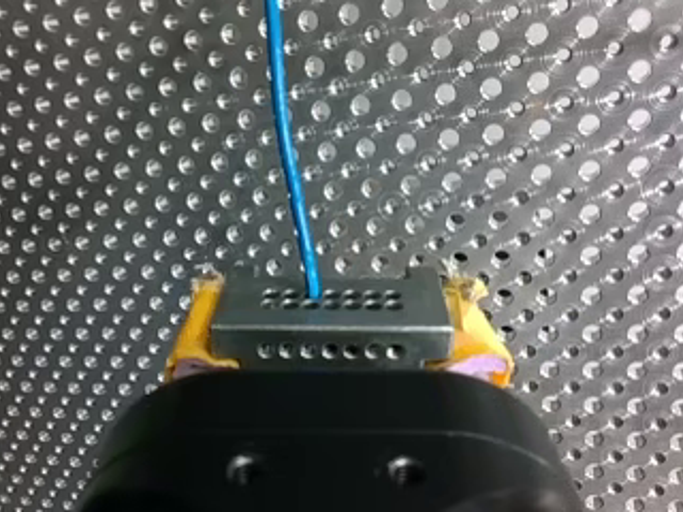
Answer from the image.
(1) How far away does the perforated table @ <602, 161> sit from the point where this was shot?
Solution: 28.6 cm
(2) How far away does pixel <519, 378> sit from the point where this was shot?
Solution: 33.0 cm
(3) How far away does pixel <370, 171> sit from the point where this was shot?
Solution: 31.7 cm
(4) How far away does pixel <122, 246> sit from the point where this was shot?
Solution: 37.5 cm
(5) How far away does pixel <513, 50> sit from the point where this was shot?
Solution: 28.3 cm
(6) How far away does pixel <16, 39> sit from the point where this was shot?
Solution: 35.0 cm
